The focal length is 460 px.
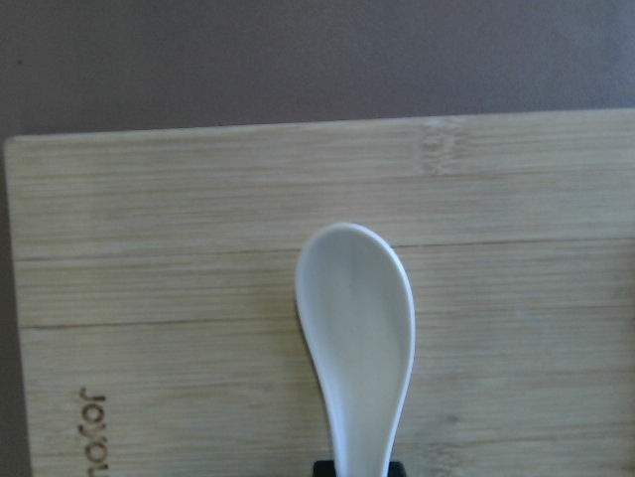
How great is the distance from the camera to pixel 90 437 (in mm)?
155

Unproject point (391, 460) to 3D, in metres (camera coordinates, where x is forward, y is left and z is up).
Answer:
(0.154, -0.024, -0.075)

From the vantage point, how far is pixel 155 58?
0.163m

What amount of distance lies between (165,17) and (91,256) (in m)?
0.087

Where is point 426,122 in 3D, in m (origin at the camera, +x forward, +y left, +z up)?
(0.148, -0.035, 0.037)

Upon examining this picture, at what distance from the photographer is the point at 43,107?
16.4cm

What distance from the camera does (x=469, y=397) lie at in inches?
6.04

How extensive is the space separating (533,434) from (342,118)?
126 mm

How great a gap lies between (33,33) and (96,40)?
23mm

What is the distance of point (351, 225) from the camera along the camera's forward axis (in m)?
0.149

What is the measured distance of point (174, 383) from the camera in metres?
0.154

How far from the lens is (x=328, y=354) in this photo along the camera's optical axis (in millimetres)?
148

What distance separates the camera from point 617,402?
0.153 m

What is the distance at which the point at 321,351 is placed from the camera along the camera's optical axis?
0.148m

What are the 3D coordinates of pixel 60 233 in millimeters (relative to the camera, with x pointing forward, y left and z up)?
(151, 85, 1)

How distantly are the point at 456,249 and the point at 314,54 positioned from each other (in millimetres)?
84

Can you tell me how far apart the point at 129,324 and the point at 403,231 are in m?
0.096

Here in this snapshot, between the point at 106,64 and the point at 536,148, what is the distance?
0.151 meters
